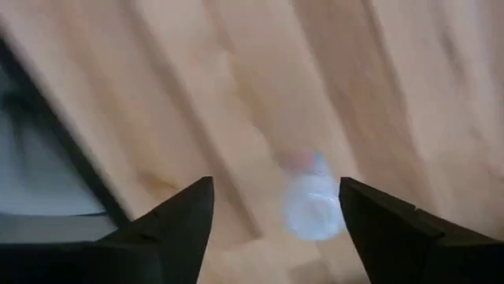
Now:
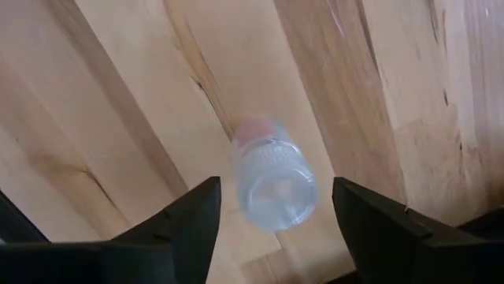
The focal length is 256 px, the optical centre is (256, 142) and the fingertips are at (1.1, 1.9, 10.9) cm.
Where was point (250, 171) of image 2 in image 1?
[295, 195]
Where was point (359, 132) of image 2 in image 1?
[390, 162]
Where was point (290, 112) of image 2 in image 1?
[329, 147]
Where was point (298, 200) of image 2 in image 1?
[331, 217]
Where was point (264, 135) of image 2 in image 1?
[308, 165]
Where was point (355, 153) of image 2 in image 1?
[387, 179]
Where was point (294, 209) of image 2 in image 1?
[328, 223]
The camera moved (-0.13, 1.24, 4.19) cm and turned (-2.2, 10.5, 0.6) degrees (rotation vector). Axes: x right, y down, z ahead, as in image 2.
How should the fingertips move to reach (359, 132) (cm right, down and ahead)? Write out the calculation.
Match in image 1: (390, 162)
Lens distortion: small
Corrected for the turn = (390, 162) rotated by (2.2, -10.5, -0.6) degrees = (335, 150)
Parallax in x = 335 - 359 = -24 px
Pixels from centre = 335 - 256 = 79 px
Depth = (focal length * move right - pixels from centre * move ahead) / parallax = (256 * (-0.13) - 79 * 4.19) / (-24) = (-33.28 - 331.01) / (-24) = -364.29 / (-24) = 15.2 cm
Right of the camera = (x - centre x) * depth / focal length = (359 - 256) * 15.2 / 256 = 6.1 cm
Down from the camera = (y - centre y) * depth / focal length = (132 - 142) * 15.2 / 256 = -0.6 cm
From the fingertips = (right, down, depth) - fingertips = (6.1, -0.6, 15.2) - (1.1, 1.9, 10.9) = (5.0, -2.5, 4.3) cm
Between the fingers? no
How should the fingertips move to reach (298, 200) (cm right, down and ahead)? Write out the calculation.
Match in image 1: (331, 217)
Lens distortion: small
Corrected for the turn = (331, 217) rotated by (2.2, -10.5, -0.6) degrees = (282, 203)
Parallax in x = 282 - 298 = -16 px
Pixels from centre = 282 - 256 = 26 px
Depth = (focal length * move right - pixels from centre * move ahead) / parallax = (256 * (-0.13) - 26 * 4.19) / (-16) = (-33.28 - 108.94) / (-16) = -142.22 / (-16) = 8.9 cm
Right of the camera = (x - centre x) * depth / focal length = (298 - 256) * 8.9 / 256 = 1.5 cm
Down from the camera = (y - centre y) * depth / focal length = (200 - 142) * 8.9 / 256 = 2.0 cm
From the fingertips = (right, down, depth) - fingertips = (1.5, 2.0, 8.9) - (1.1, 1.9, 10.9) = (0.4, 0.1, -2.0) cm
Between the fingers? yes
